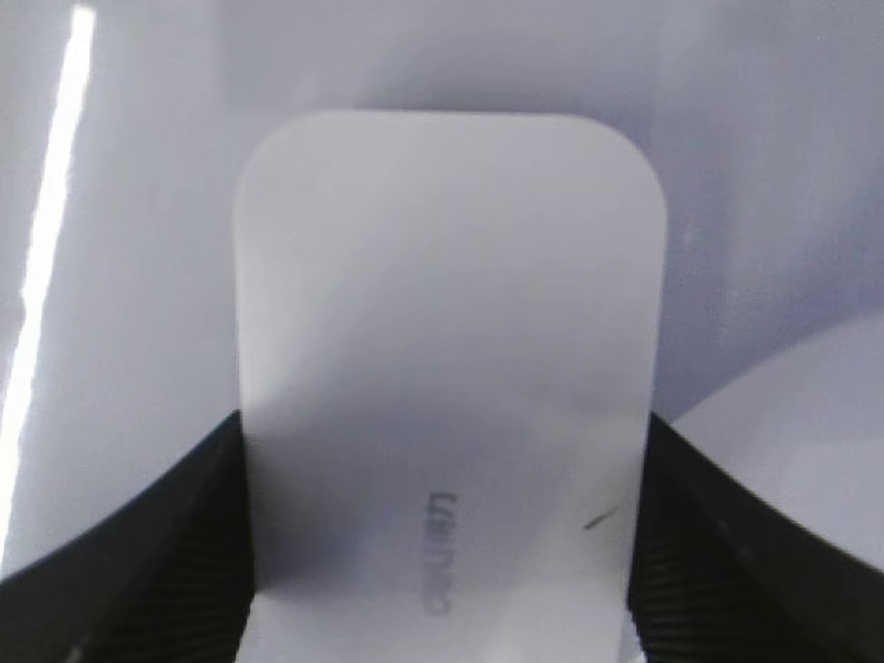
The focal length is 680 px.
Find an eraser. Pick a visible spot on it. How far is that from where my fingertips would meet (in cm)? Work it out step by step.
Where the fingertips would meet: at (438, 448), depth ≈ 12.1 cm
Eraser: at (445, 401), depth ≈ 10.1 cm
Forward = object depth - fingertip depth = 10.1 - 12.1 = -2.0 cm
Right of the fingertips ≈ 0.1 cm
Down from the fingertips ≈ -1.1 cm
Straight-line distance = √(forward² + right² + down²) = √((-2.0)² + 0.1² + (-1.1)²) = 2.3 cm
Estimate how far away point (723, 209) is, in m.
0.117
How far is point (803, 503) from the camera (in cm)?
13.6
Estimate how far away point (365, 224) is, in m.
0.094
